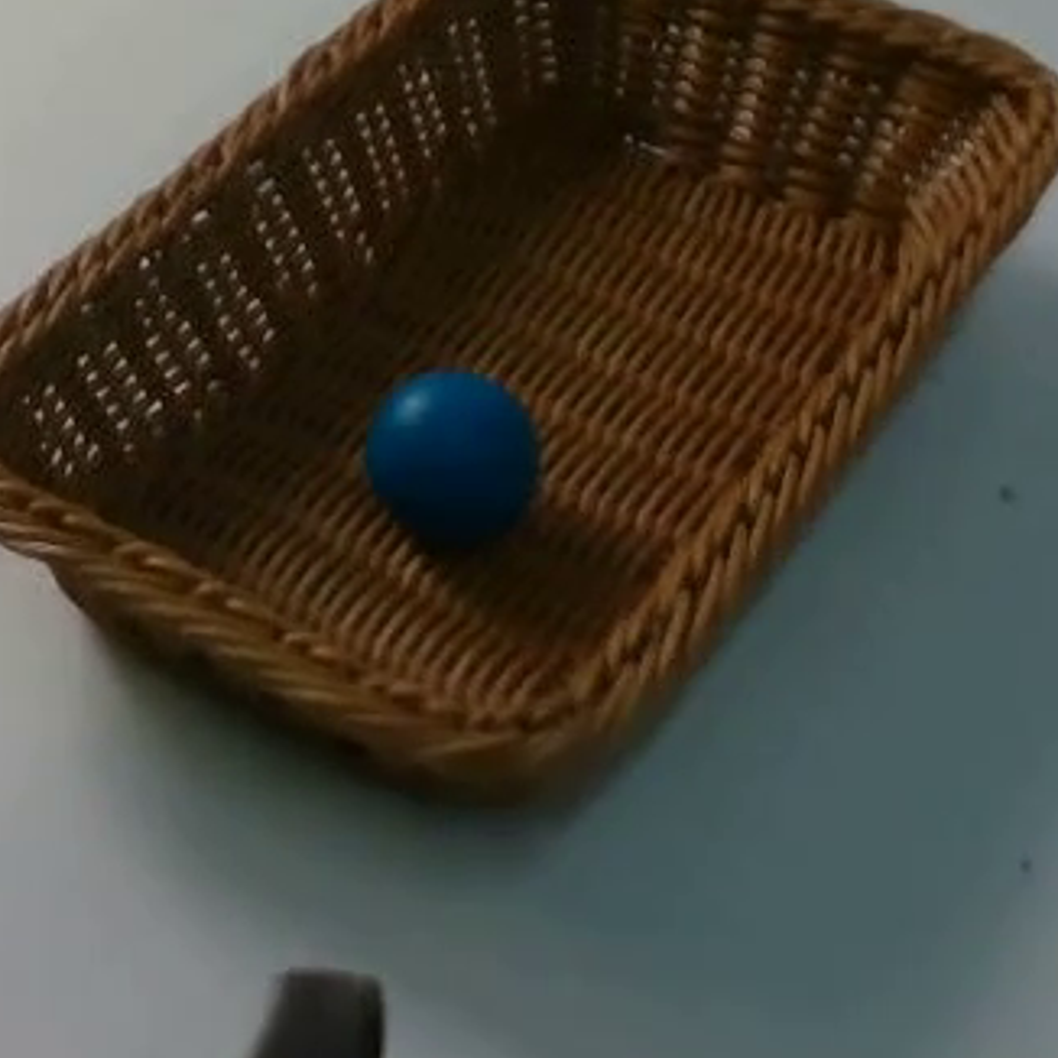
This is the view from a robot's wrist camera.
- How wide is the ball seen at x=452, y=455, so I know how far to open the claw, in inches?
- That'd be about 1.8 inches.
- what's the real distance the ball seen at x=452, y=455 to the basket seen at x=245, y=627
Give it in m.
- Best guess: 0.084 meters.
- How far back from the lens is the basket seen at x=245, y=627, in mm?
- Somewhere near 423 millimeters.
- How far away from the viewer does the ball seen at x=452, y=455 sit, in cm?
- About 48.0 centimeters from the camera.
